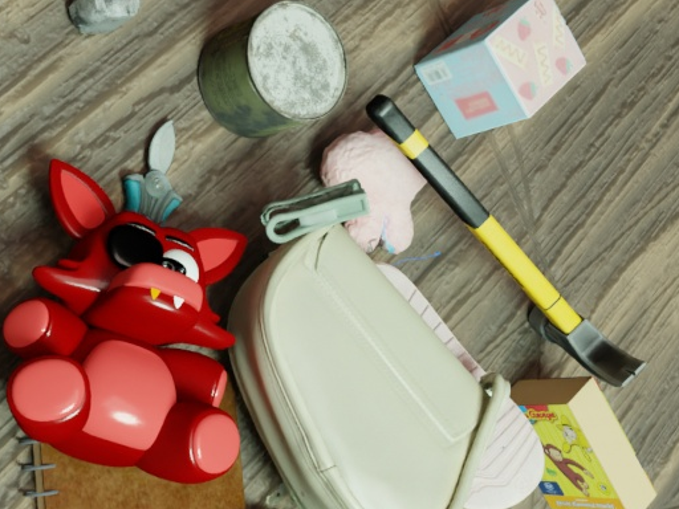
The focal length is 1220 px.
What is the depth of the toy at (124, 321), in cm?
79.9
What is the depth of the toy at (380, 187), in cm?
98.9
